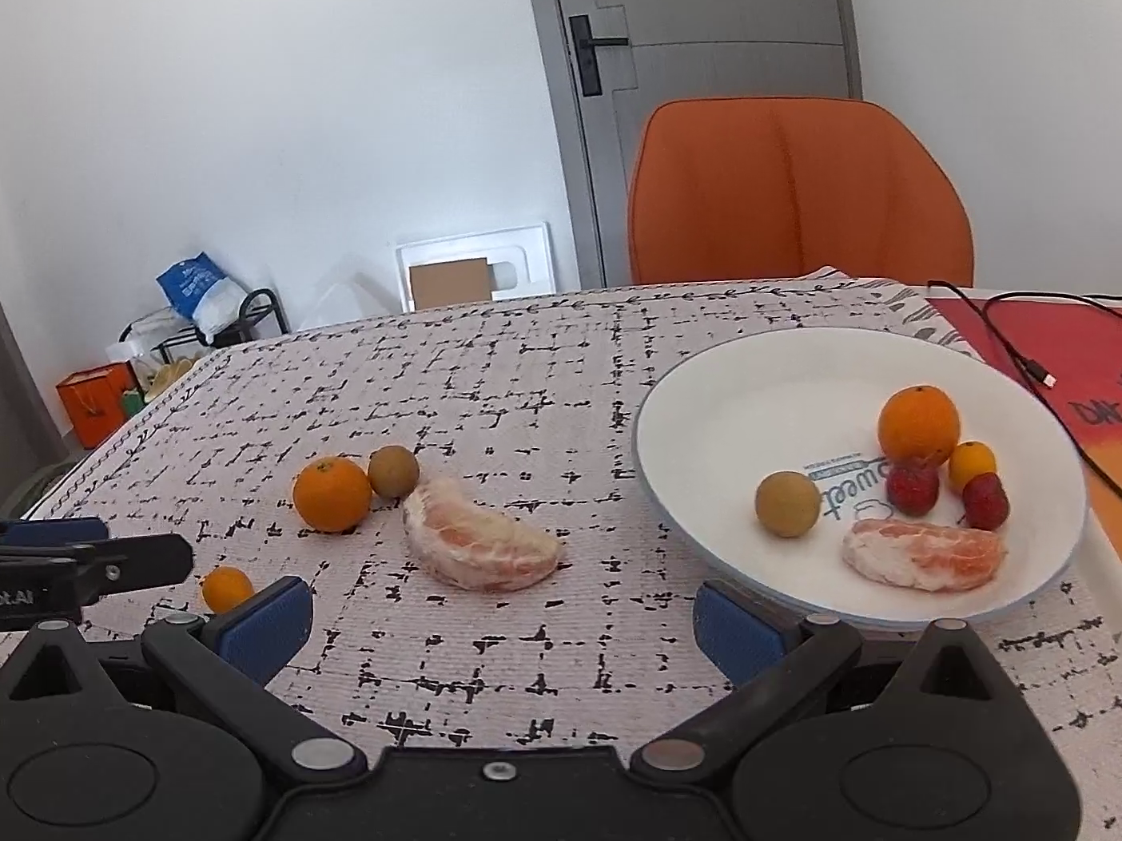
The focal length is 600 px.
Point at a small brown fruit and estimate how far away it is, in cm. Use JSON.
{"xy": [391, 469], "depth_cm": 29.6}
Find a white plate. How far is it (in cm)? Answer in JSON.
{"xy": [742, 411], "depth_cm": 28.0}
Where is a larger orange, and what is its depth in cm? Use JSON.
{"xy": [920, 429], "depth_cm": 21.6}
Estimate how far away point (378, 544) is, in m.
0.276
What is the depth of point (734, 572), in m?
0.173
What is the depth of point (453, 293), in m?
1.748
